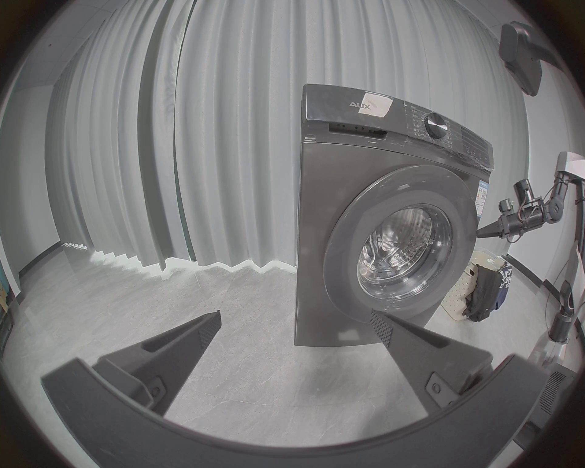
(1) Estimate depth: the spot at pixel 273,154. Use cm. A rough figure will do.
Solution: 79
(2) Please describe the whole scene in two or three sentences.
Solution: A dark grey front-loading washing machine with its round door closed stands on a pale, smooth floor in front of floor-length pleated curtains. Two dark gripper jaws extend into view from the bottom, and part of a robotic arm is visible on the right. A container with dark, fabric-like material draped over it sits on the floor to the right of the machine.
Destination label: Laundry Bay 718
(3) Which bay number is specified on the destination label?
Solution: Laundry Bay 718
(4) Pick the farther one: the spot at pixel 315,300 or the pleated curtain located at 200,151.
Solution: pleated curtain located at 200,151
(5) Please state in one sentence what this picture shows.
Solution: The picture shows a dark grey front-loading washing machine standing before pale pleated curtains, viewed through a wide-angle lens with gripper jaws in the foreground.
